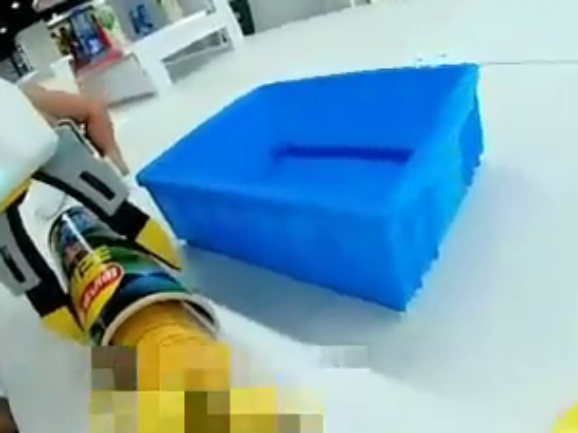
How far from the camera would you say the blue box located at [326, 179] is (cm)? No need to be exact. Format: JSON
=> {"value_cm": 35}
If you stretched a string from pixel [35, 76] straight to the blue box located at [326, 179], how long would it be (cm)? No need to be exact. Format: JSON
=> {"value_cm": 97}
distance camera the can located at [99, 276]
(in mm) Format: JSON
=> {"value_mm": 211}
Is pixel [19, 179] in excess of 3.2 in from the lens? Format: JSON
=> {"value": true}
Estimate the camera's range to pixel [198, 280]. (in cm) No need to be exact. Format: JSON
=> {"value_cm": 30}
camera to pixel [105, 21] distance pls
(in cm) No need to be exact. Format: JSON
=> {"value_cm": 98}
